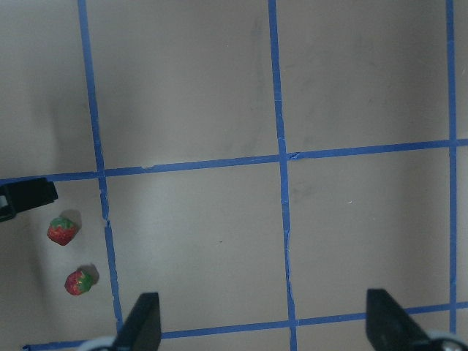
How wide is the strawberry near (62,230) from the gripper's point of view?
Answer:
About 32 mm
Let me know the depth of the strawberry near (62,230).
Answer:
About 429 mm
